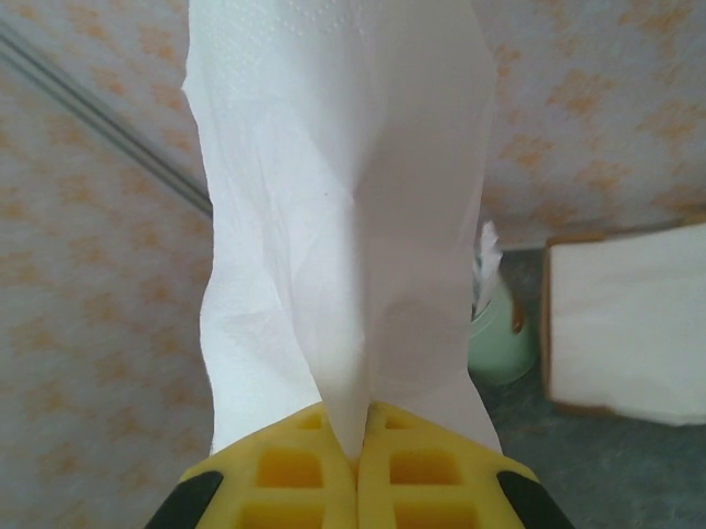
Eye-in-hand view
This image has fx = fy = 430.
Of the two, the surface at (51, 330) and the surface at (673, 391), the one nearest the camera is the surface at (673, 391).
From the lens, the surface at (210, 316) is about 14 cm away.
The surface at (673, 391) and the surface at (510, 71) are 35 cm apart.
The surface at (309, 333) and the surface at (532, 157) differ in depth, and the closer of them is the surface at (309, 333).
